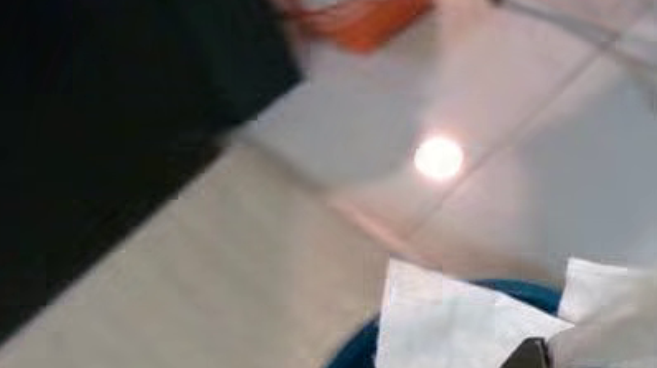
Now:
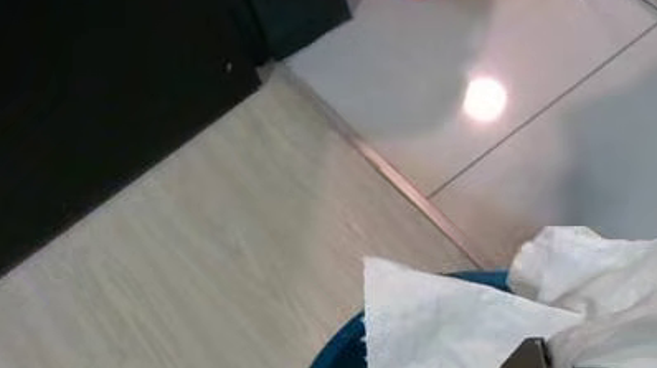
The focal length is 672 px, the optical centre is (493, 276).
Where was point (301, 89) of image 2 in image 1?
[263, 152]
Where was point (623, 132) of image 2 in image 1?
[578, 155]
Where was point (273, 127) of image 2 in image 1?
[240, 191]
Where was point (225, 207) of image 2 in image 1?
[200, 272]
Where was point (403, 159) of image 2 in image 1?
[371, 205]
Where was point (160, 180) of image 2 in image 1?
[133, 255]
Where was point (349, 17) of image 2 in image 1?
[301, 79]
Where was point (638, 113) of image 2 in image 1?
[590, 136]
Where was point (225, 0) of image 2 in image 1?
[183, 74]
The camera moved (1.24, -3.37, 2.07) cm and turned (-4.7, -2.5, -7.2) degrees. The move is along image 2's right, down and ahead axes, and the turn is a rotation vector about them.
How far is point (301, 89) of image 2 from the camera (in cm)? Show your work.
Same point in image 1: (263, 152)
Lens distortion: small
Corrected for the turn = (263, 152) rotated by (4.7, 2.5, 7.2) degrees = (312, 70)
Shift in y = 70 - 89 = -19 px
Pixels from centre = 70 - 276 = -206 px
Depth = (focal length * move down - pixels from centre * move ahead) / shift = (672 * (-3.37) - (-206) * 2.07) / (-19) = (-2264.64 - (-426.42)) / (-19) = -1838.22 / (-19) = 96.7 cm
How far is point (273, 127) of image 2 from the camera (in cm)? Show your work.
Same point in image 1: (240, 191)
Lens distortion: small
Corrected for the turn = (240, 191) rotated by (4.7, 2.5, 7.2) degrees = (285, 107)
Shift in y = 107 - 127 = -20 px
Pixels from centre = 107 - 276 = -169 px
Depth = (focal length * move down - pixels from centre * move ahead) / shift = (672 * (-3.37) - (-169) * 2.07) / (-20) = (-2264.64 - (-349.83)) / (-20) = -1914.81 / (-20) = 95.7 cm
